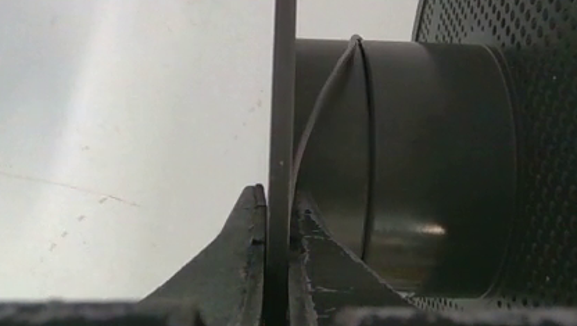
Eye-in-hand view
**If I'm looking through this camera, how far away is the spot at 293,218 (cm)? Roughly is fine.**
12cm or so.

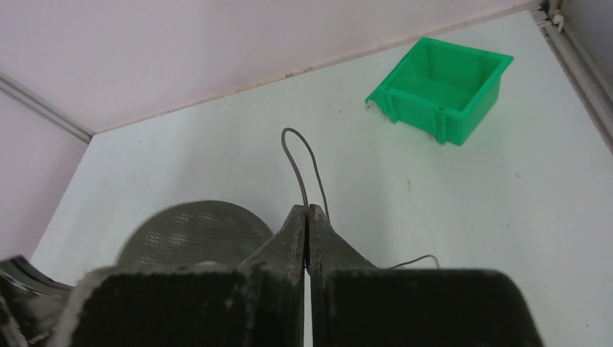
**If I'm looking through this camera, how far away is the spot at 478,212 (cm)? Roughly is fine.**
40cm or so.

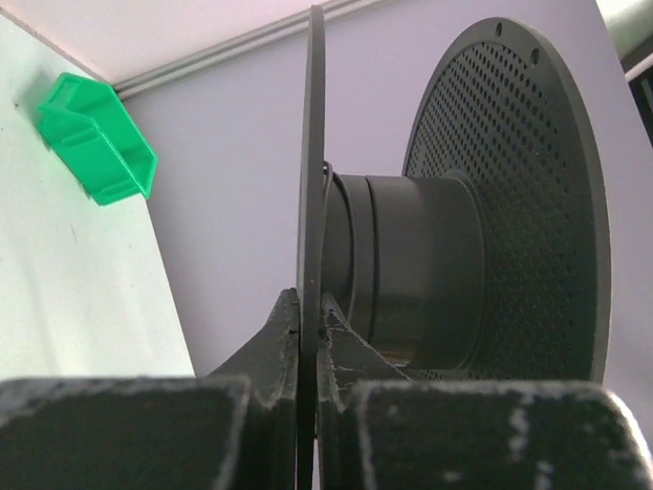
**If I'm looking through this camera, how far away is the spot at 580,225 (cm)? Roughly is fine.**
11cm or so.

